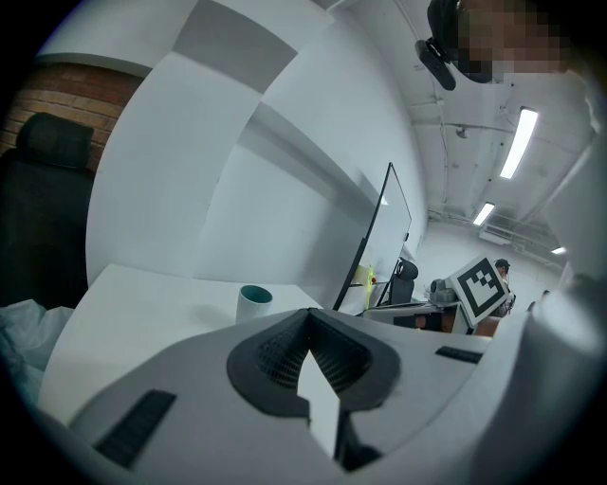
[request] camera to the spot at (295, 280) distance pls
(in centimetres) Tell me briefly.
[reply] Looking through the camera, the spot at (295, 280) is about 100 cm away.
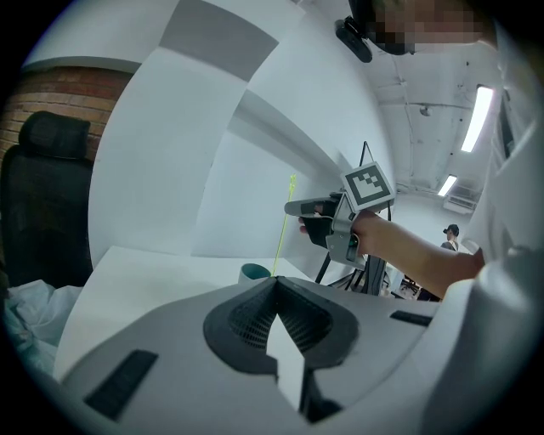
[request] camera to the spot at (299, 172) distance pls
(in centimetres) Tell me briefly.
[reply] Looking through the camera, the spot at (299, 172) is about 87 cm away.
